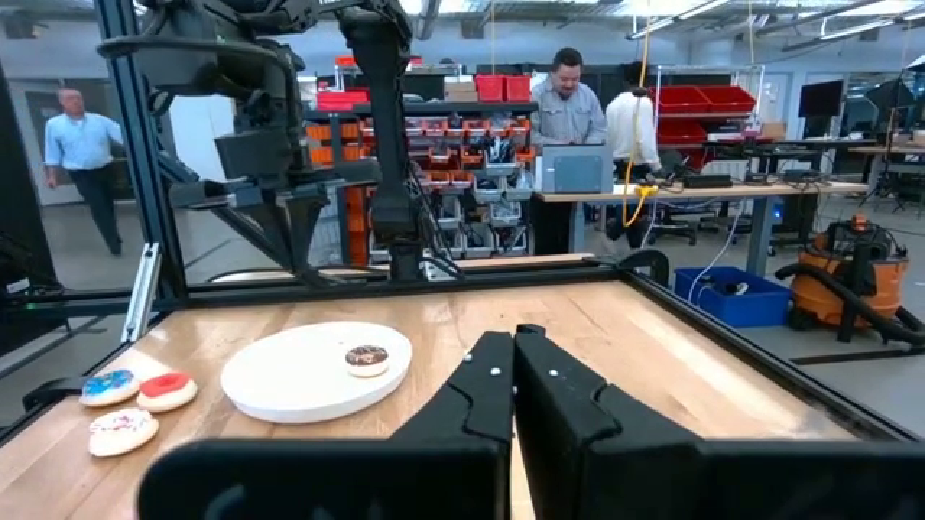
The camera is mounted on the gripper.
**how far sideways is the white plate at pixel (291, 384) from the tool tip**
Left: 189 mm

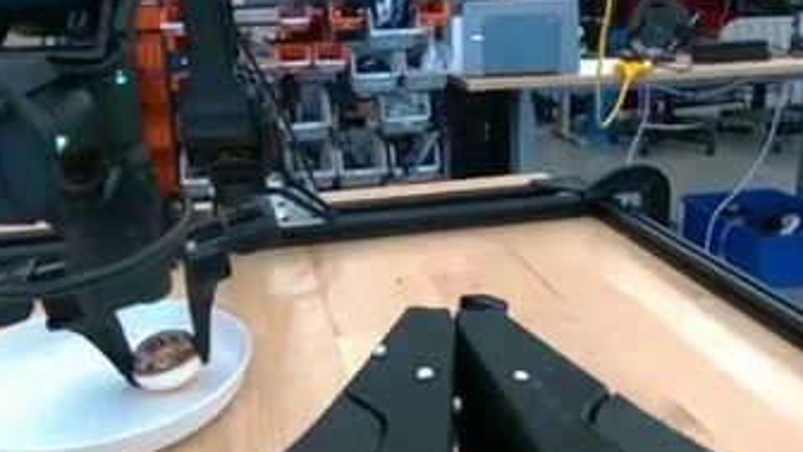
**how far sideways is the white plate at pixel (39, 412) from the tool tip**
Left: 215 mm

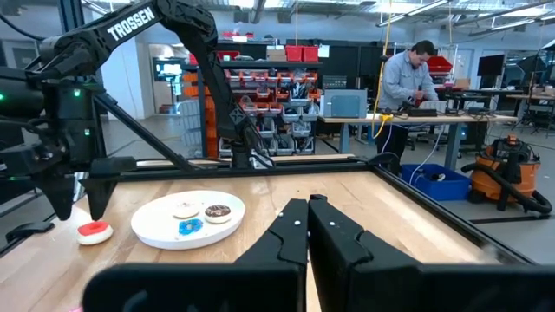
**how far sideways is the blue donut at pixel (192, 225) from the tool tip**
Left: 157 mm

